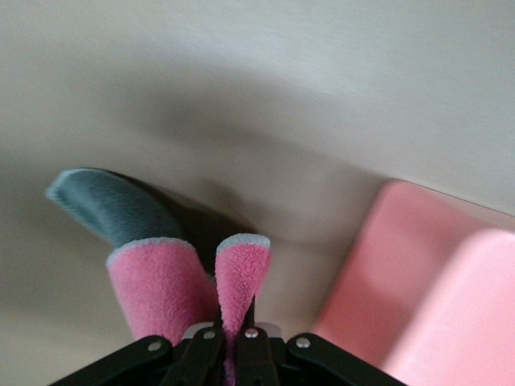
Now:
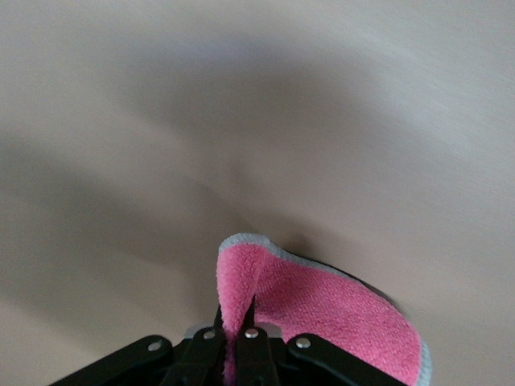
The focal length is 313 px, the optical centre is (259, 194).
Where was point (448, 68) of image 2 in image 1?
out of view
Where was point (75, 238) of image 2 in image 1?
out of view
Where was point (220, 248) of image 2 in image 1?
moved
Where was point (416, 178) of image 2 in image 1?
out of view
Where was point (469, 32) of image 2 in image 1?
out of view
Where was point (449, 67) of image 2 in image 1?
out of view
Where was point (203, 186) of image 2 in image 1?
out of view
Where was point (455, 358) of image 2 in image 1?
[100, 102]
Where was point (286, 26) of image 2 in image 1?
out of view
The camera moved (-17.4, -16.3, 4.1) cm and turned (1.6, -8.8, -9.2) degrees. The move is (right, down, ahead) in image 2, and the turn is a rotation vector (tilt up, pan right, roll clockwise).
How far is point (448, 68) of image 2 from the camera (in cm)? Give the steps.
In image 1: out of view, so can't triangulate
Estimated depth ≈ 13.1 cm
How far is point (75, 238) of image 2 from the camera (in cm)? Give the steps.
In image 1: out of view, so can't triangulate
Estimated depth ≈ 19.3 cm
